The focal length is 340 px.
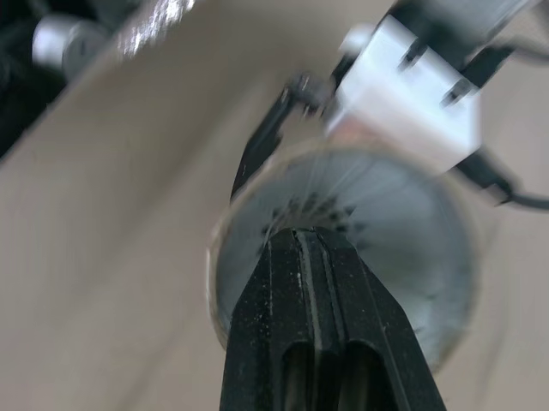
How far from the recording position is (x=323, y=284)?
0.215 feet

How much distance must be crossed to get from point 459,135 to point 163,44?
0.701 feet

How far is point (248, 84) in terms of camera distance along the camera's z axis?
24.4 cm

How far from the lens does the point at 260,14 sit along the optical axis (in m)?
0.262

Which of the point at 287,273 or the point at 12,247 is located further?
the point at 12,247

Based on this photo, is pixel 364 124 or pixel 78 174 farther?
pixel 78 174

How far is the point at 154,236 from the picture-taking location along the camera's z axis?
20.6cm

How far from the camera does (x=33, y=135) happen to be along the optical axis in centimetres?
20.5

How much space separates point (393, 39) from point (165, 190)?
15.3cm

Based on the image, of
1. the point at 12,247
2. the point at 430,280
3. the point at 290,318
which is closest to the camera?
the point at 290,318

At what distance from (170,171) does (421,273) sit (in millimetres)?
169

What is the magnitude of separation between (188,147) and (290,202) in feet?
0.456

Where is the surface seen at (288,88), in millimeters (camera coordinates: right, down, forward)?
(6, -57, 165)

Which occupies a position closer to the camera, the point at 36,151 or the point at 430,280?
the point at 430,280

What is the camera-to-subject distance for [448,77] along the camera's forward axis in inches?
5.14

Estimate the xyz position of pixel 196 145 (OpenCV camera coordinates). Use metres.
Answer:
(-0.053, -0.040, 0.225)

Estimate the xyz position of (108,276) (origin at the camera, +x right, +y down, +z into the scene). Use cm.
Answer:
(-9.7, 4.2, 19.5)

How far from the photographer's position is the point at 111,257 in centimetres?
19.8

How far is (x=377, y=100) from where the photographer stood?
0.100 m

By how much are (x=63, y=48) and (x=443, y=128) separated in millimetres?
329

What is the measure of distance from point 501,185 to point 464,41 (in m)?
0.063

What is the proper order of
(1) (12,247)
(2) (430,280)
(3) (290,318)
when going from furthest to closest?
(1) (12,247)
(2) (430,280)
(3) (290,318)

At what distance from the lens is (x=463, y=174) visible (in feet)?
0.413
